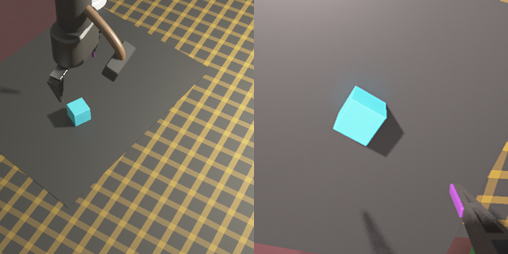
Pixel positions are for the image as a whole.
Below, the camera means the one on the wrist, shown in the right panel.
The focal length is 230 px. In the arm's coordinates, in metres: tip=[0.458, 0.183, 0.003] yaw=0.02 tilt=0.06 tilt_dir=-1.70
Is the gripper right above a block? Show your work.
Block: at (361, 116)
Spot straight below the gripper: (356, 117)
Offset right in the image ≈ 0.004 m
Offset up in the image ≈ 0.001 m
Image right, in the arm's axes = (cos(yaw), sin(yaw)) = (cos(0.02), sin(0.02)) = (1.000, 0.020)
Image up, in the arm's axes = (-sin(yaw), cos(yaw)) = (-0.020, 1.000)
Move = offset right × image right + offset up × image up = 0.004 × (1.000, 0.020) + 0.001 × (-0.020, 1.000) = (0.004, 0.001) m
Target = tip + move = (0.458, 0.183) + (0.004, 0.001) = (0.462, 0.184) m
Length of the move = √(0.004² + 0.001²) = 0.004 m
Lined up (within 0.02 m)? 0.004 < 0.02, so yes
